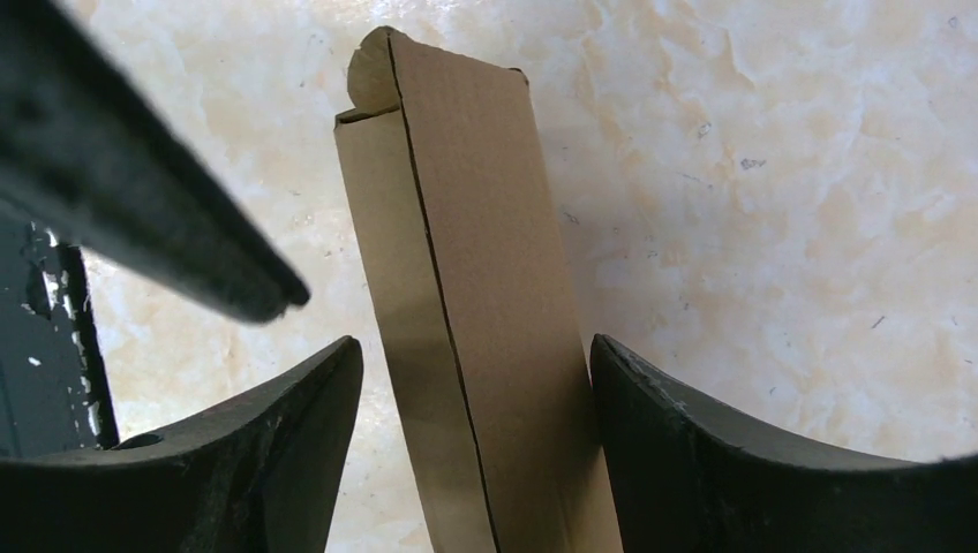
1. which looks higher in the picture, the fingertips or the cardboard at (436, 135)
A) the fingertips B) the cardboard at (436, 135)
B)
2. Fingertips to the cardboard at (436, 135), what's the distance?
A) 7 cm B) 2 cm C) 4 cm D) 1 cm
A)
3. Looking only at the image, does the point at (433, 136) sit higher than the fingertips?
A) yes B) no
A)
